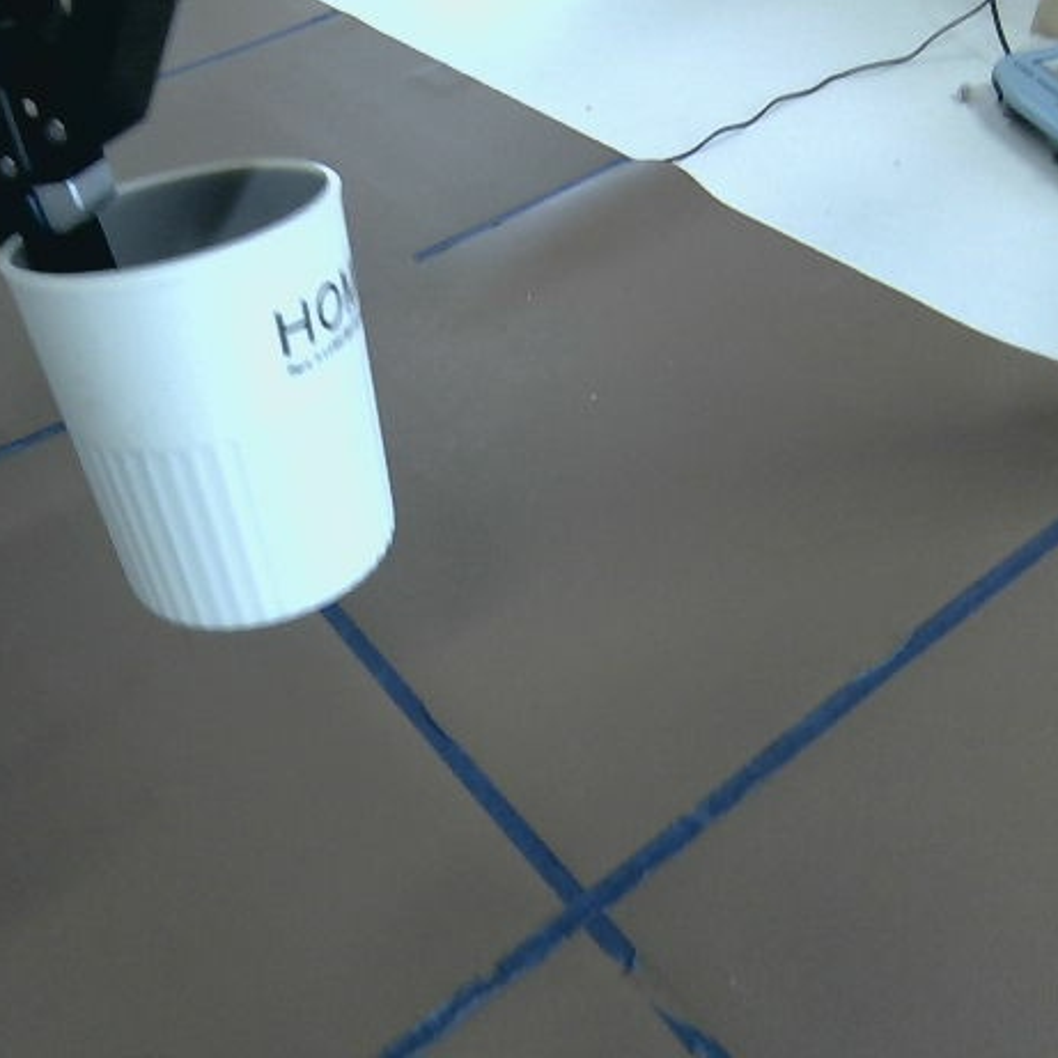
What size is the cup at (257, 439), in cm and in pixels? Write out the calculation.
Actual size ≈ 13.0 cm
Edges: (150, 177), (325, 604)
Size in the image = √((325 − 150)² + (604 − 177)²) = 461 px
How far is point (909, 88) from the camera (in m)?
1.016
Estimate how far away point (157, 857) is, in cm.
43.0
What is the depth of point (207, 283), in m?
0.241
